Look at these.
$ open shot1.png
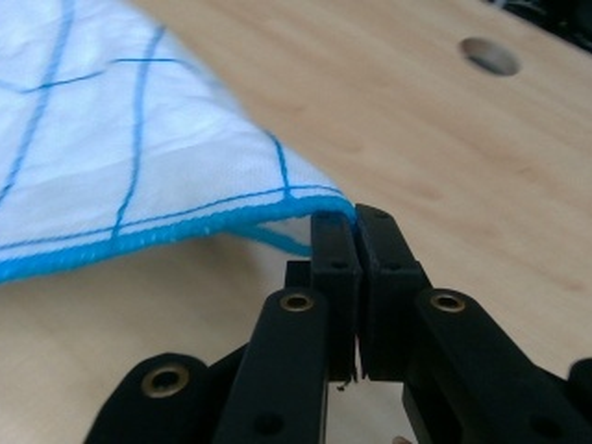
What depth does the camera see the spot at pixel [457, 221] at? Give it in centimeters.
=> 20.9 cm
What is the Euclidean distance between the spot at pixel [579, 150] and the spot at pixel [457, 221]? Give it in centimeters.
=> 12.6 cm
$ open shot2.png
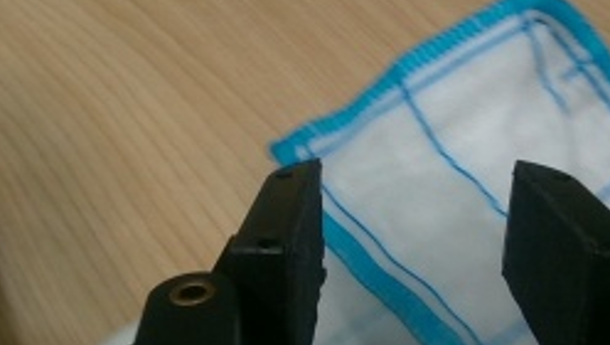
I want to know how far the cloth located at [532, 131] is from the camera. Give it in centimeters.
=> 18.8 cm
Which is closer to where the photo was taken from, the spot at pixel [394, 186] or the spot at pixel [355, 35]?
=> the spot at pixel [394, 186]
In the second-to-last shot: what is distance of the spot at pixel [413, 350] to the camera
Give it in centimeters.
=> 7.5 cm
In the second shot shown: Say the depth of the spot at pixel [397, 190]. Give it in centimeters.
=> 17.8 cm
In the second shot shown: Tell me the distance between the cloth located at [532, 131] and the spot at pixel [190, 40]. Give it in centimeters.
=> 13.9 cm
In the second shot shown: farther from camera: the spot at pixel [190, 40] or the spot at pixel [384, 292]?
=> the spot at pixel [190, 40]
